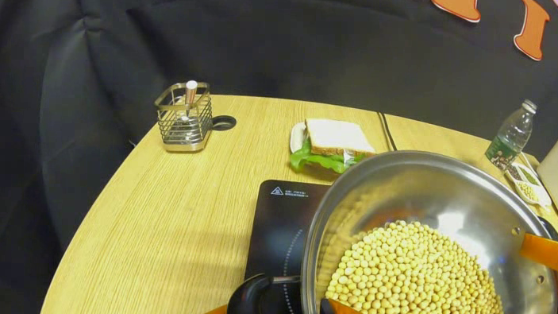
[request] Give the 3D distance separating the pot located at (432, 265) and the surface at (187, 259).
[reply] 27.7cm
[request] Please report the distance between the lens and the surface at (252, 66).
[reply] 64.3cm
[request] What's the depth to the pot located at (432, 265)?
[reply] 19.8cm
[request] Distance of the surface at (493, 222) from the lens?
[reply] 20.1cm
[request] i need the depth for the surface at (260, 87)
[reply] 68.2cm
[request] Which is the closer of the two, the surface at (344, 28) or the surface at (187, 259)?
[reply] the surface at (187, 259)
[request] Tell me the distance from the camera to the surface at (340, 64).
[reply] 56.2cm
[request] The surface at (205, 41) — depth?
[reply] 60.2cm
